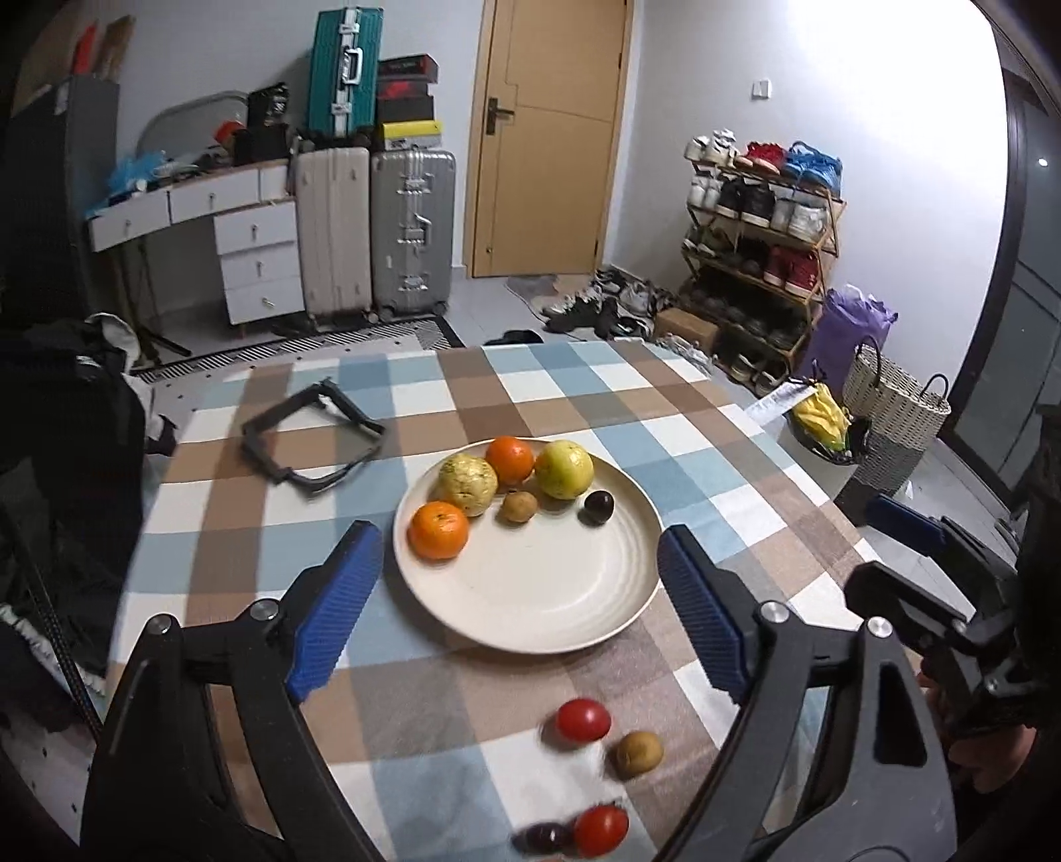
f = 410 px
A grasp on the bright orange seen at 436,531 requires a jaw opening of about 1.6 inches.
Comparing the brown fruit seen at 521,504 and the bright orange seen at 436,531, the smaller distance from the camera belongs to the bright orange.
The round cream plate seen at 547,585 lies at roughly 10.8 inches from the camera.
